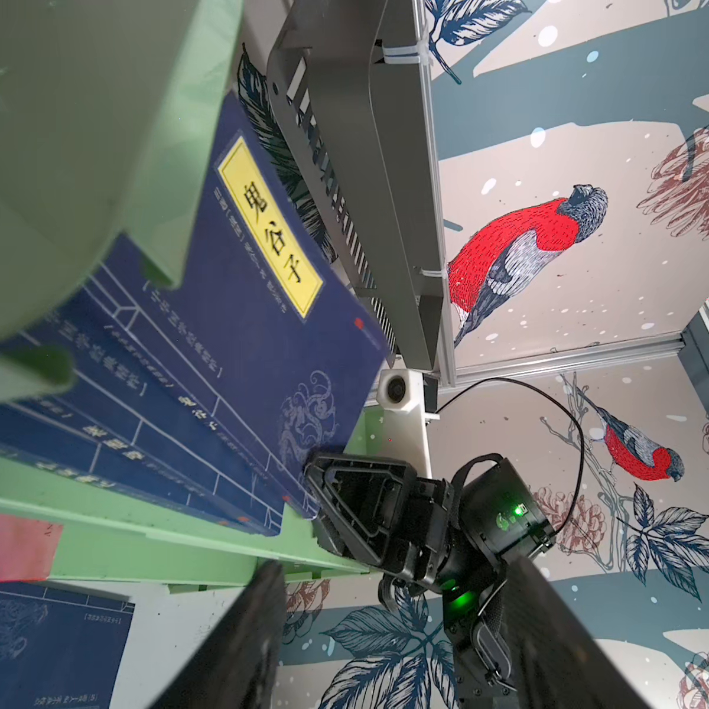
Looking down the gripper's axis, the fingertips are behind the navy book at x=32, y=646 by 5.4 in.
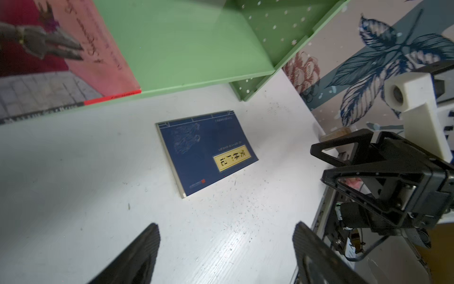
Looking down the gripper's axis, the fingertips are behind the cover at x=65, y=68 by 3.0 in.
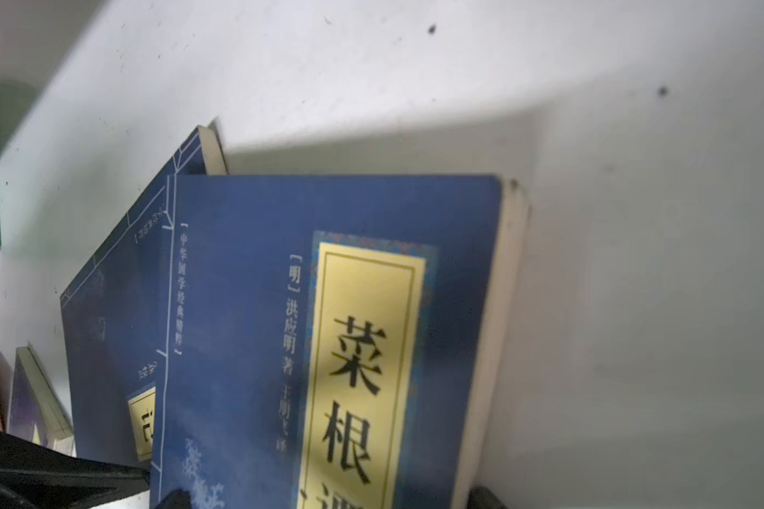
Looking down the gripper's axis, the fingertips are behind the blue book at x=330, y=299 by 1.0 in.
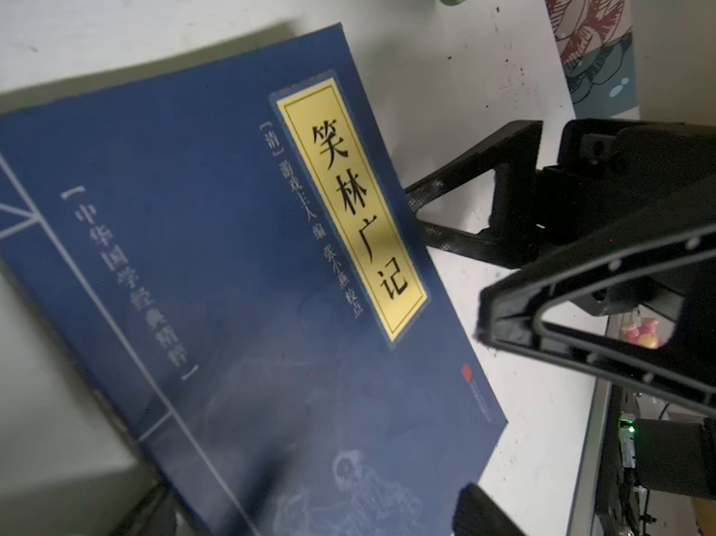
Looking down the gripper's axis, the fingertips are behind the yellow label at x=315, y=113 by 3.1 in.
